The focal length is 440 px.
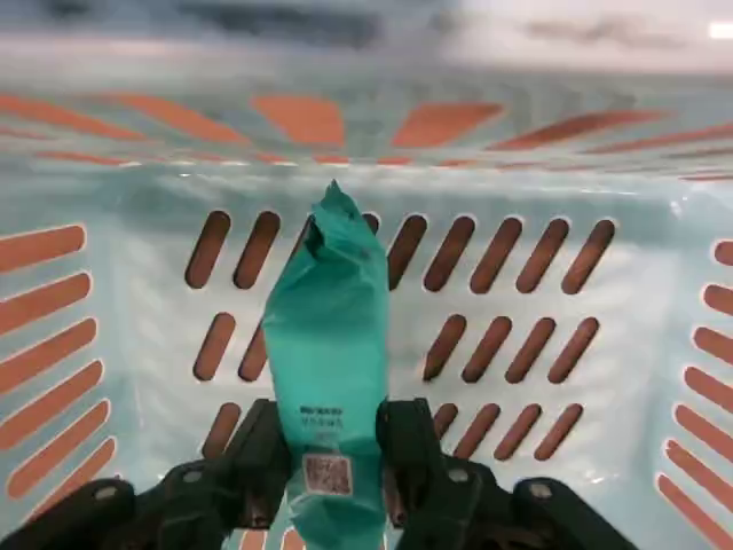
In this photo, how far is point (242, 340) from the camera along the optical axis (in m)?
0.210

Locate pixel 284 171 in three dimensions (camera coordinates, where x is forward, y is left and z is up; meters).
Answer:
(0.189, 0.036, 0.046)

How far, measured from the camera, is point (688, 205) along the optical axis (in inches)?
7.72

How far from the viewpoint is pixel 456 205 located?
0.197 m

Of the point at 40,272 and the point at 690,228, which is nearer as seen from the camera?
the point at 40,272

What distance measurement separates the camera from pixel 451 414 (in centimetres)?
22.6

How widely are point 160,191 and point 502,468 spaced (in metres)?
0.216

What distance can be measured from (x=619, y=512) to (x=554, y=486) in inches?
7.29

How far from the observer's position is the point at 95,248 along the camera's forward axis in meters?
0.183

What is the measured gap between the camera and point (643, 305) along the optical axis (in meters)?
0.212

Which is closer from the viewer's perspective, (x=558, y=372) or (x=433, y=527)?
(x=433, y=527)

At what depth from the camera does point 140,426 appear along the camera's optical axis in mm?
219

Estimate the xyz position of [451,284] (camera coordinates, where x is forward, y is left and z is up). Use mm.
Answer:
(207, -38, -2)

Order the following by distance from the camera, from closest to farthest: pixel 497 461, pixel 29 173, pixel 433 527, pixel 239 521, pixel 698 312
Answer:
pixel 433 527, pixel 239 521, pixel 29 173, pixel 698 312, pixel 497 461

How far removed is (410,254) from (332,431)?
0.103 m

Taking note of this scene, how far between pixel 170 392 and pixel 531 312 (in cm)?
18.0

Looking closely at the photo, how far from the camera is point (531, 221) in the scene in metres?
0.200
